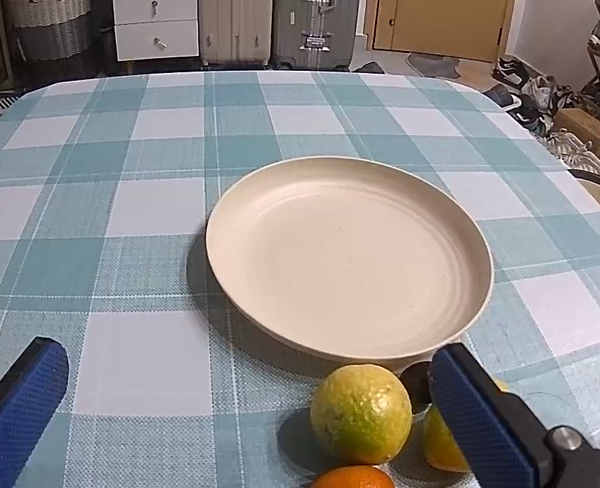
Input: Does the camera see pixel (x=391, y=88) at a greater distance than pixel (x=345, y=292)? Write 1 for yes and 0 for no.
Output: 1
Input: What depth does the camera see pixel (x=141, y=196) at (mm)? Leave out the unit.
Output: 340
Input: which of pixel (x=475, y=2) and pixel (x=556, y=372) does the camera see from farther away
Output: pixel (x=475, y=2)
Input: What's the distance to pixel (x=153, y=25) from the camera position (mm)? Leave out the unit.
Output: 1481
Input: Give the depth of pixel (x=384, y=427) relative to the camera. I need it in mm. Leave out the unit.
Output: 172
Input: Not the pixel distance, the real one: how far is pixel (x=475, y=2) from pixel (x=345, y=292) (mm)? Leave out the unit.
Output: 2491
